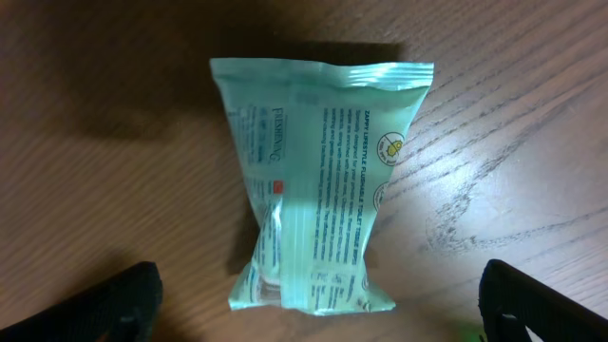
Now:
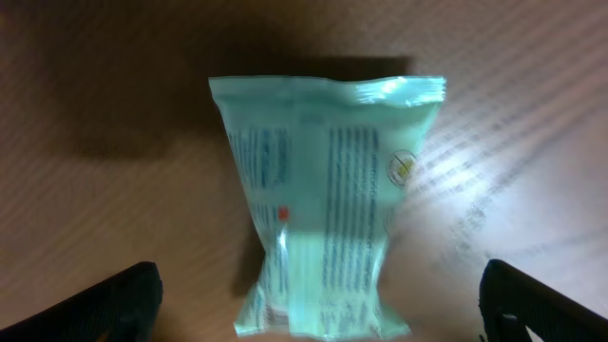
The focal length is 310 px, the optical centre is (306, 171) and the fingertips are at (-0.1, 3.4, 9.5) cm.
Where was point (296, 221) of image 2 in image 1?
[290, 195]
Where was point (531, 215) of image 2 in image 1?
[516, 200]
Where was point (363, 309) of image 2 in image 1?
[352, 283]
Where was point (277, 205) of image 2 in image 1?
[273, 180]
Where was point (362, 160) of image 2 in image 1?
[354, 138]
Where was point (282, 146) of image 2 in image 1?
[278, 124]
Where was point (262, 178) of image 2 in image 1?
[259, 153]
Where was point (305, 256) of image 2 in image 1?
[298, 229]
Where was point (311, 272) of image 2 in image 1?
[303, 244]
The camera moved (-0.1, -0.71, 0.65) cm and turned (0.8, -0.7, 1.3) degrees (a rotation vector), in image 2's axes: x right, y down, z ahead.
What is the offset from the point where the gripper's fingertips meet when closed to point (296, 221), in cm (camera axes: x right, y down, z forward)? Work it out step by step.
In image 1: (290, 195)
Lens distortion: small
Without the rotation = (290, 195) rotated by (-0.8, 0.7, -1.3) degrees = (294, 200)
Shift in y = 200 − 221 = -21 px
Pixels from centre = 200 − 171 = 29 px
Depth = (focal length × move down − pixels from centre × move ahead) ÷ shift = (310 × (-0.71) − 29 × 0.65) ÷ (-21) = (-220.1 − 18.85) ÷ (-21) = -238.95 ÷ (-21) = 11.4 cm
Right of the camera = (x − centre x) × depth ÷ focal length = (296 − 306) × 11.4 ÷ 310 = -0.4 cm
Down from the camera = (y − centre y) × depth ÷ focal length = (221 − 171) × 11.4 ÷ 310 = 1.8 cm
From the fingertips = (right, down, depth) − fingertips = (-0.4, 1.8, 11.4) − (-0.1, 3.4, 9.5) = (-0.3, -1.6, 1.9) cm
Between the fingers? no
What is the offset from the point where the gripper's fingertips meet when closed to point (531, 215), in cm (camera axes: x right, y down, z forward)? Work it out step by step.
In image 1: (516, 200)
Lens distortion: small
Without the rotation = (516, 200) rotated by (-0.8, 0.7, -1.3) degrees = (523, 200)
Shift in y = 200 − 215 = -15 px
Pixels from centre = 200 − 171 = 29 px
Depth = (focal length × move down − pixels from centre × move ahead) ÷ shift = (310 × (-0.71) − 29 × 0.65) ÷ (-15) = (-220.1 − 18.85) ÷ (-15) = -238.95 ÷ (-15) = 15.9 cm
Right of the camera ≈ 11.7 cm
Down from the camera ≈ 2.3 cm
From the fingertips = (right, down, depth) − fingertips = (11.7, 2.3, 15.9) − (-0.1, 3.4, 9.5) = (11.8, -1.1, 6.4) cm
Between the fingers? no
